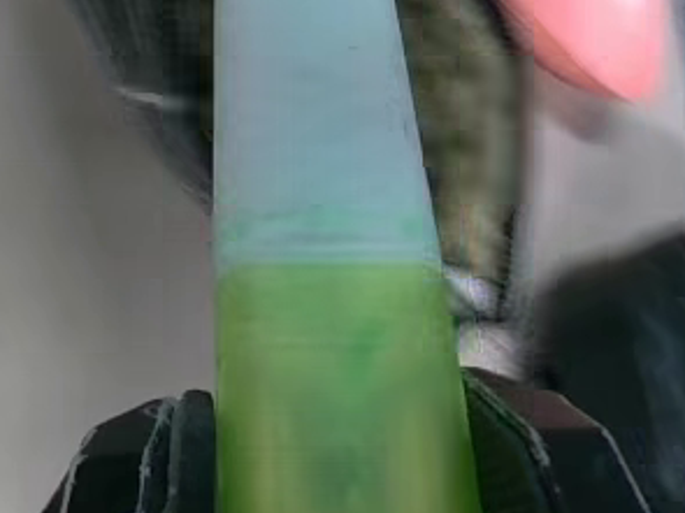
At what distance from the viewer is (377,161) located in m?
0.110

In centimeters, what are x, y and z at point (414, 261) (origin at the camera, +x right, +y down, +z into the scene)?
(0.8, 0.1, 10.1)

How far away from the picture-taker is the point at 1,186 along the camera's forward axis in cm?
21.8

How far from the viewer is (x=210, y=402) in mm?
94

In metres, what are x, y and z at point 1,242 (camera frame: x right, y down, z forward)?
(-0.082, -0.004, 0.214)

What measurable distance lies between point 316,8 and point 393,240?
4.2 cm

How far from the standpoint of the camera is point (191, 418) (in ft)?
0.285

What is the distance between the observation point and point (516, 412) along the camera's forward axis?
0.086 m

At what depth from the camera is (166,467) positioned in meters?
0.077

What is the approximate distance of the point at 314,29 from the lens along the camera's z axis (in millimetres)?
125

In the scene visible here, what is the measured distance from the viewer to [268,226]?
103 mm

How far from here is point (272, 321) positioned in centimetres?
9.4

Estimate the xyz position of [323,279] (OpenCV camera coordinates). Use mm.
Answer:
(-2, 3, 98)
